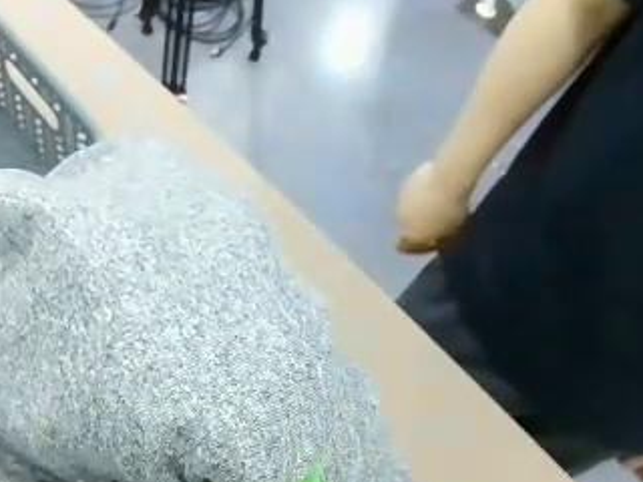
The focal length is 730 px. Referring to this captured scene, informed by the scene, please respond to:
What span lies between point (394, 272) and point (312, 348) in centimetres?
151.1

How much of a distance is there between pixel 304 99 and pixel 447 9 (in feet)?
2.052

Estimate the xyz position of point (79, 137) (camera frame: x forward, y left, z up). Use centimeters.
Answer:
(50.9, 17.3, 7.8)

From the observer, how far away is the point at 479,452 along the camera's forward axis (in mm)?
563

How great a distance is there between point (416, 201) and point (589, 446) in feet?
1.029

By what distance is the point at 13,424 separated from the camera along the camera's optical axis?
0.129 metres

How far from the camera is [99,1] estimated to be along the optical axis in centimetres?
188.2

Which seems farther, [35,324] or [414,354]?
[414,354]

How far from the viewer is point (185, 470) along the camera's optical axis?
0.390 feet

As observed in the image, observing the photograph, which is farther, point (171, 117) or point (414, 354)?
point (171, 117)

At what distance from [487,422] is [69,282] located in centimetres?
50.2

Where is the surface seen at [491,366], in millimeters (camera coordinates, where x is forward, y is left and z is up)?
(727, -174, -125)

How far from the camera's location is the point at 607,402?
0.629m

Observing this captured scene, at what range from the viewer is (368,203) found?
171.9cm

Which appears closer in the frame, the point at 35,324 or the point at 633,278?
the point at 35,324

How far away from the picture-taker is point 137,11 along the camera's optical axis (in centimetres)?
188.4

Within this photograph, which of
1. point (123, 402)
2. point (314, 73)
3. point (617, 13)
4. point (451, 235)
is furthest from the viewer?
point (314, 73)

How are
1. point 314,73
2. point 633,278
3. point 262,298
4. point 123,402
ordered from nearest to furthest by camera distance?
point 123,402
point 262,298
point 633,278
point 314,73

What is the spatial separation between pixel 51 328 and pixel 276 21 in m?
1.940

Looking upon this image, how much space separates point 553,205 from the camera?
575 mm

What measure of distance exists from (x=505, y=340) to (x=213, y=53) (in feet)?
4.548

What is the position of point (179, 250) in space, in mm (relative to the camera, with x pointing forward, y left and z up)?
(143, 28, -2)

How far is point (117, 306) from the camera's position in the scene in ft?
0.421
